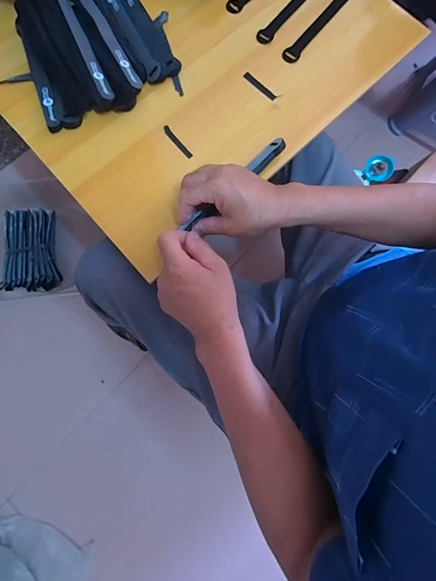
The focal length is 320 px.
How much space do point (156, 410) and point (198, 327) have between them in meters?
0.622

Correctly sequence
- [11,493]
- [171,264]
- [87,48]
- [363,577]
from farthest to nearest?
[11,493], [87,48], [171,264], [363,577]

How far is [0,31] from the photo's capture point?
1.323 ft

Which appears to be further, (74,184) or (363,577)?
(74,184)

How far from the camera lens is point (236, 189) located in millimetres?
338

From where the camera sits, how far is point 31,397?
86.9 centimetres

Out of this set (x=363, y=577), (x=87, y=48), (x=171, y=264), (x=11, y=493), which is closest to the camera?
(x=363, y=577)

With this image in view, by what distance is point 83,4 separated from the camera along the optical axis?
0.377 metres

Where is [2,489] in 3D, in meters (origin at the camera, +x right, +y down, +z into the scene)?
(-0.514, 0.451, 0.855)

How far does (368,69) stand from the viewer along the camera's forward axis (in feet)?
1.460

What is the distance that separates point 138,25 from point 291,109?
26.3 cm

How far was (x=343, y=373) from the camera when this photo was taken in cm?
34.5

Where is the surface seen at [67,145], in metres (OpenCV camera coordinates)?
(-0.214, -0.209, 0.412)

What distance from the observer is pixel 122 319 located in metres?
0.447

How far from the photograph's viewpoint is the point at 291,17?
431mm

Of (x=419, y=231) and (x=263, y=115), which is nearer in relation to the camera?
(x=419, y=231)

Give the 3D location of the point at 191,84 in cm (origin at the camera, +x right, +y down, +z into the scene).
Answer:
(-4.1, -31.1, 41.8)

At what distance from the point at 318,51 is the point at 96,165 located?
38.8 cm

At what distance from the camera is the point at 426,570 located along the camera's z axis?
0.680 feet

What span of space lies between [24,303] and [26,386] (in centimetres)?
20.8

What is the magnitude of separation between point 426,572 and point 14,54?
67.9 centimetres

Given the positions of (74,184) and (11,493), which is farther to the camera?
(11,493)

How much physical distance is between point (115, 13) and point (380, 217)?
0.472 m
